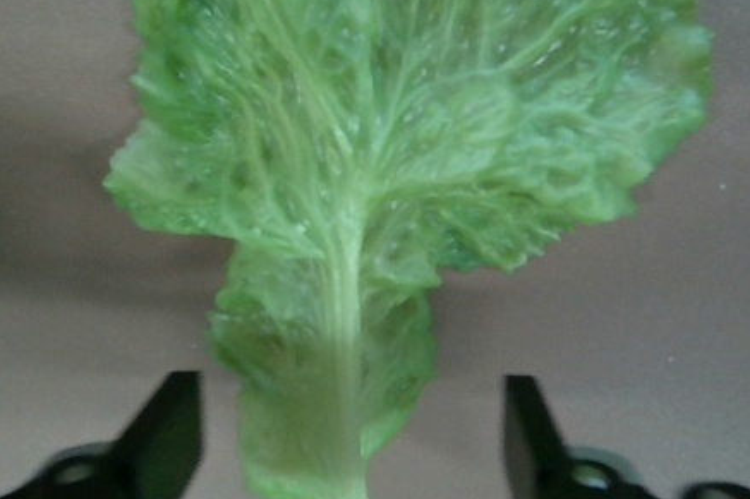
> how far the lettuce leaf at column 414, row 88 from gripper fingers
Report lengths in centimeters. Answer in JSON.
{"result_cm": 8.3}
